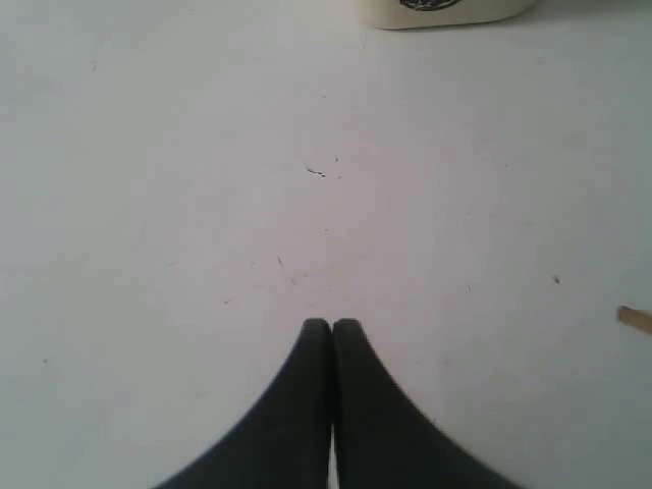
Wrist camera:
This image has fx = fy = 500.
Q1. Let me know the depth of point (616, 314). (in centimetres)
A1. 22

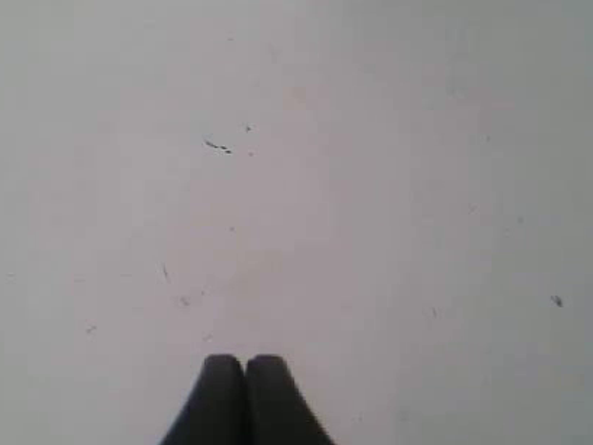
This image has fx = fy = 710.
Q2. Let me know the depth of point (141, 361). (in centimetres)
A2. 24

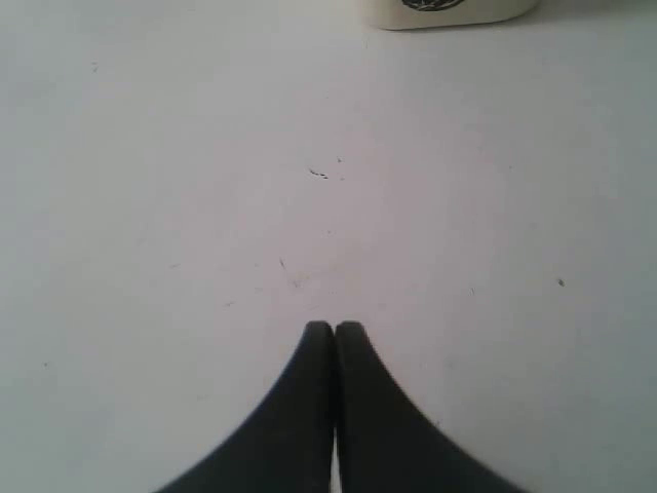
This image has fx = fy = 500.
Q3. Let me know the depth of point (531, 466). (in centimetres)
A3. 19

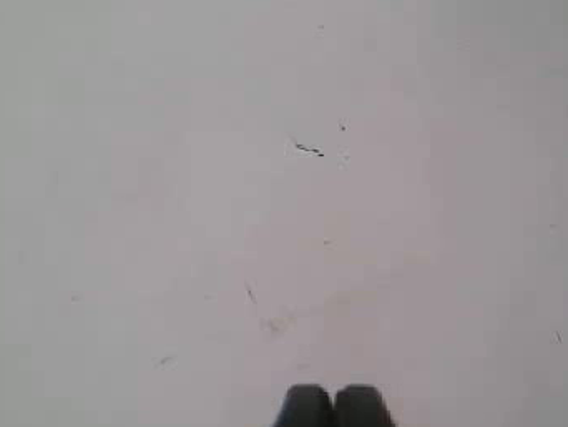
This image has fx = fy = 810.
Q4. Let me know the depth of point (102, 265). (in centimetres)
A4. 29

